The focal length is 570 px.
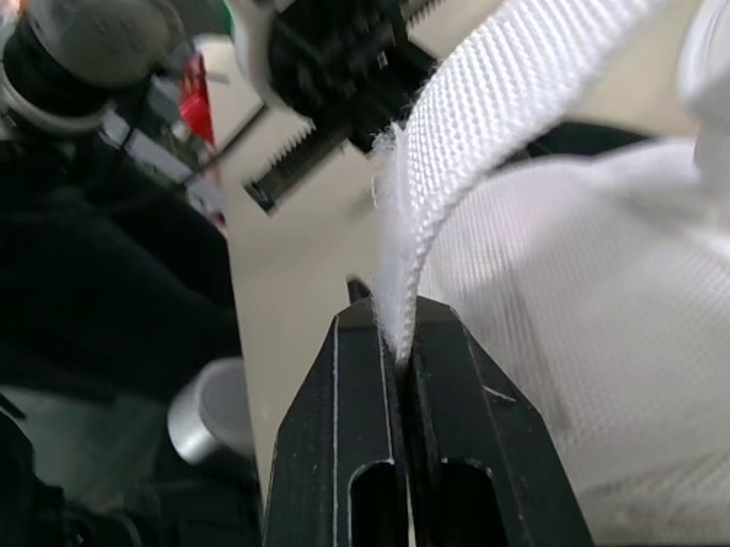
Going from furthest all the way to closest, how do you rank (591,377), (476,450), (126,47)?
(126,47) > (591,377) > (476,450)

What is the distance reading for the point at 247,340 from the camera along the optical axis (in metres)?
0.268

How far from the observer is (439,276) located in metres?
0.135

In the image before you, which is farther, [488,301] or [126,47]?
[126,47]

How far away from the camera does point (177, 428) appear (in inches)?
15.59

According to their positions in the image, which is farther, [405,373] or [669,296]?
[669,296]

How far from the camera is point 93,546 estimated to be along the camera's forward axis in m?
0.274

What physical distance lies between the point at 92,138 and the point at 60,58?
2.59 inches

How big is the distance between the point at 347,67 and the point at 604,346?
118 millimetres

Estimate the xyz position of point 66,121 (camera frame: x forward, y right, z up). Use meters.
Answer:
(0.263, -0.143, 0.073)

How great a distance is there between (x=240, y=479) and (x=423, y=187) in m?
0.369

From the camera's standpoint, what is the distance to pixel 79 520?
0.276 metres

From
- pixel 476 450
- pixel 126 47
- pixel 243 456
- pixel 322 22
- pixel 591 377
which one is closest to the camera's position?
pixel 476 450

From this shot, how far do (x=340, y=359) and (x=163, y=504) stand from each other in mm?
315

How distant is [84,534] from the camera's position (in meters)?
0.274

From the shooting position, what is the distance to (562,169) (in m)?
0.152

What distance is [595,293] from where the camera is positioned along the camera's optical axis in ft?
0.353

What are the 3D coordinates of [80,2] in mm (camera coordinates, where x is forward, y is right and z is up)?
(206, -107, 102)

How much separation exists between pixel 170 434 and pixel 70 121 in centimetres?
23.4

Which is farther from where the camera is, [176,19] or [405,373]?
[176,19]

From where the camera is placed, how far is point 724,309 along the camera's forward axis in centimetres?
9.5

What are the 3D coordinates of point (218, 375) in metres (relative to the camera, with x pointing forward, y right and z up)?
(0.415, -0.109, -0.076)

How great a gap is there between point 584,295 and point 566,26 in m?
0.060
